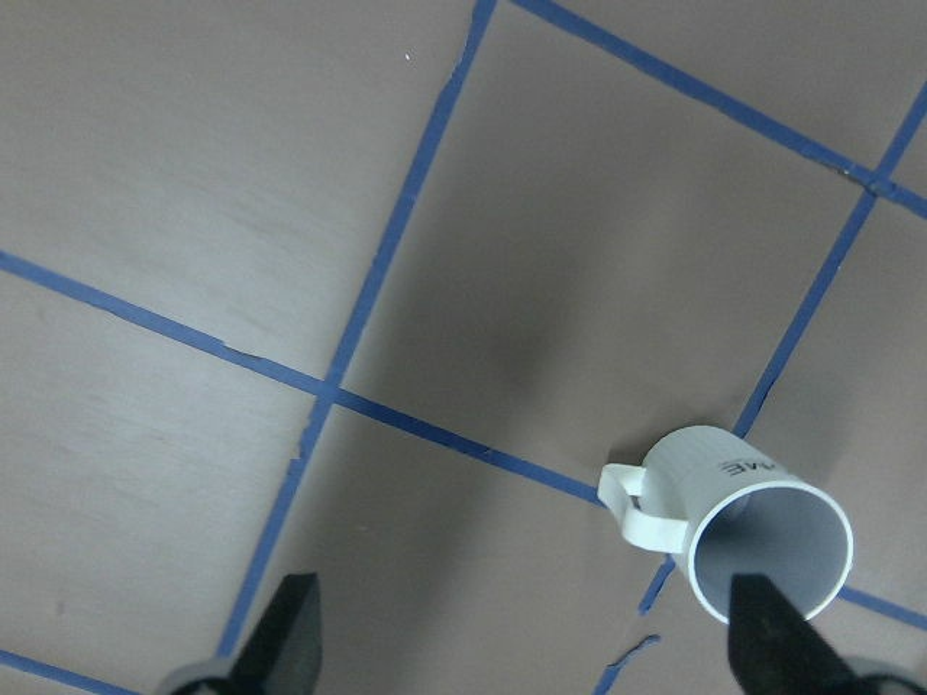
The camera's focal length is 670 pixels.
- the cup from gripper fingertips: 22 cm.
